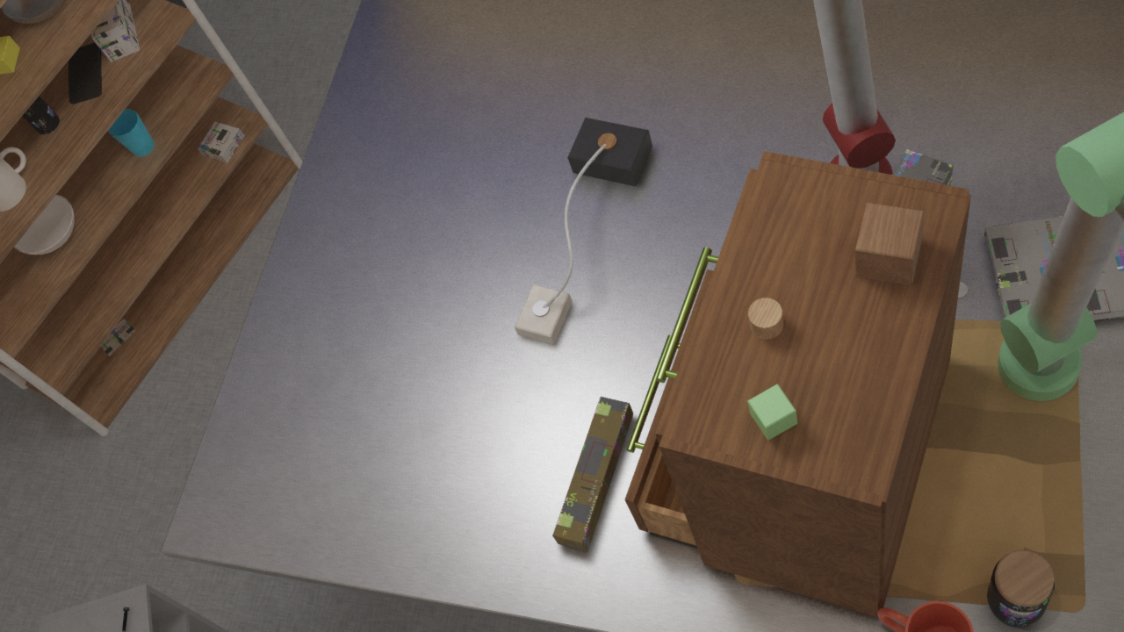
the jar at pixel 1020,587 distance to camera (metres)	1.45
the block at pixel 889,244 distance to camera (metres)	1.27
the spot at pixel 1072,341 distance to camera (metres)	1.54
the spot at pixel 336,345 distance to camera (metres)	1.90
